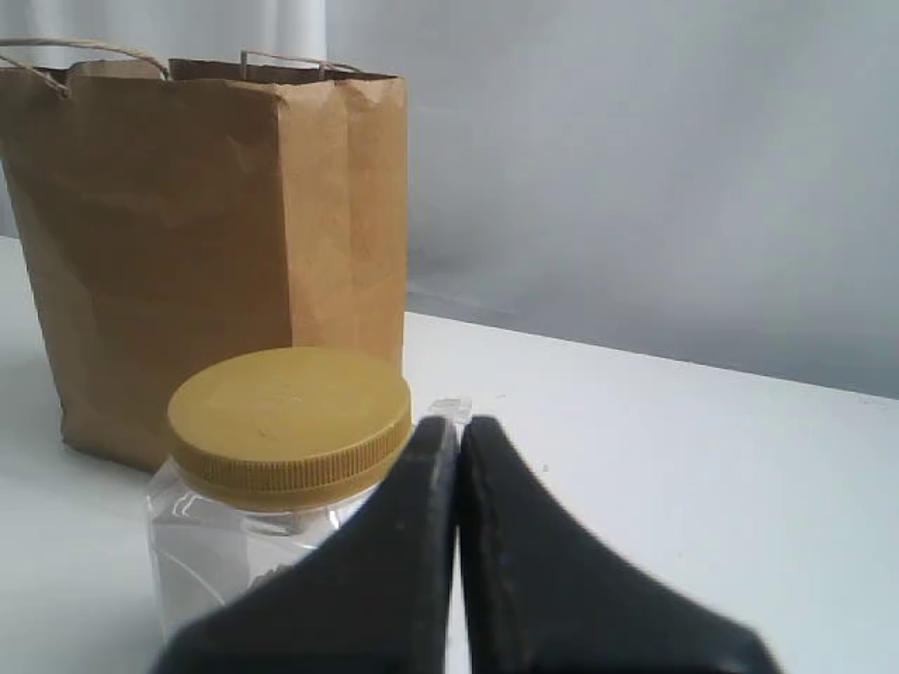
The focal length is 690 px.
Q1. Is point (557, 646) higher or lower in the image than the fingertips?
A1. lower

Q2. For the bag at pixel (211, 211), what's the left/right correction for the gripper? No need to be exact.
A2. left: 0.13 meters

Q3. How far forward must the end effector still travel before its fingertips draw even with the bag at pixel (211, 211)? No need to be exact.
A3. about 0.28 meters

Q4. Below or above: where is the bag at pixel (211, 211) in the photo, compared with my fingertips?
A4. above

